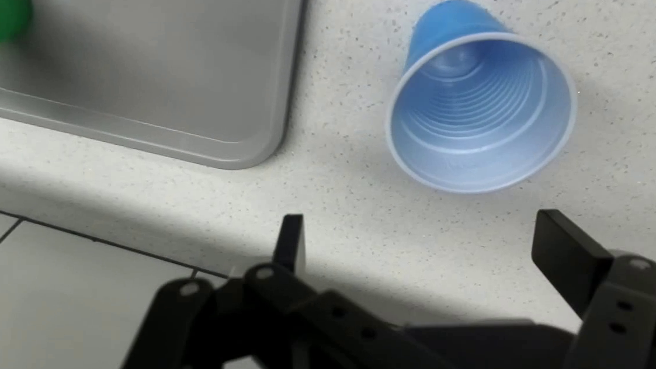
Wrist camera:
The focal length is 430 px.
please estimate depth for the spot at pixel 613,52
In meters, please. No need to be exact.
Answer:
Depth: 0.29 m.
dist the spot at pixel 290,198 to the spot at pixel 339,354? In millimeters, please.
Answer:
They're about 342 mm apart.
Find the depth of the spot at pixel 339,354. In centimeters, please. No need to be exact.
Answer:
8 cm or so.
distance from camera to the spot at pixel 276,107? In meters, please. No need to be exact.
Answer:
Its depth is about 0.34 m.
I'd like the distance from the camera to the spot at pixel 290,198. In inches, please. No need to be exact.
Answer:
Approximately 17 in.
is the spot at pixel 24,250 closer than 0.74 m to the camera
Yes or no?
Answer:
Yes.
